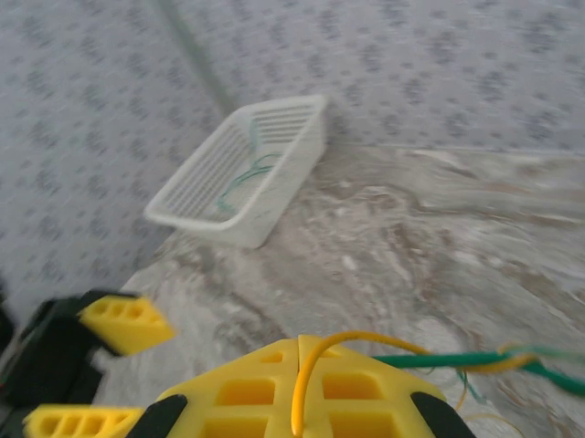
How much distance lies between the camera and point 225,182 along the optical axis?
2.604 feet

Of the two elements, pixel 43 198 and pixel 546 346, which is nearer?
pixel 546 346

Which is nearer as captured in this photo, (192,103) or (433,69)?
(433,69)

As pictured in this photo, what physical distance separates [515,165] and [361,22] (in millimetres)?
310

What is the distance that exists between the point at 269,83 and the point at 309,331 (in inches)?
20.87

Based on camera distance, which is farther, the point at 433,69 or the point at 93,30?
the point at 93,30

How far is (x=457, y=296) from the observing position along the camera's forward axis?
1.358 ft

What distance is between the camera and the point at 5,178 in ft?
2.003

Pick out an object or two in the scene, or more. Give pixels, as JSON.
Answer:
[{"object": "yellow cable", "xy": [306, 374]}, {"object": "green cable", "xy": [457, 360]}]

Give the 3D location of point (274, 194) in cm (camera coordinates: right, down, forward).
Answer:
(-3.2, -4.2, 60.4)

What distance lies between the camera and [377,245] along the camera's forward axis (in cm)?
51.6

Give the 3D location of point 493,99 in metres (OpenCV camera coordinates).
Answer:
(0.284, -0.172, 0.505)

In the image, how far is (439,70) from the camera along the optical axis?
0.520 meters

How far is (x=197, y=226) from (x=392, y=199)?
310 mm

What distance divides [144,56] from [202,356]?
0.615m

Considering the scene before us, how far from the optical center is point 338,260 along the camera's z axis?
1.733 feet

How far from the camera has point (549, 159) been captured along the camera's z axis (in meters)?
0.489

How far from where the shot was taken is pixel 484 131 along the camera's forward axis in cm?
55.1
